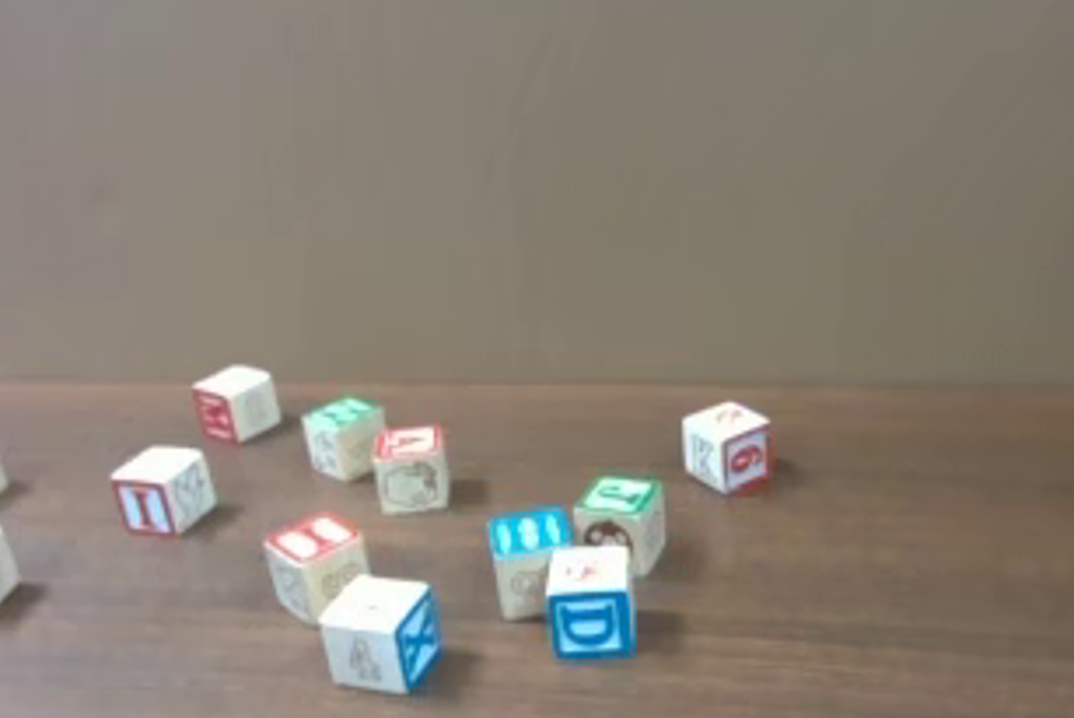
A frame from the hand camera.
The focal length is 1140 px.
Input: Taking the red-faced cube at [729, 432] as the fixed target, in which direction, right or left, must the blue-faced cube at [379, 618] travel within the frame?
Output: right
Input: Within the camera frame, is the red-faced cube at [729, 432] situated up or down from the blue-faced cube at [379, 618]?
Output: up
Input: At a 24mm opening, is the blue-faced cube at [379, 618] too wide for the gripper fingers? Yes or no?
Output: yes
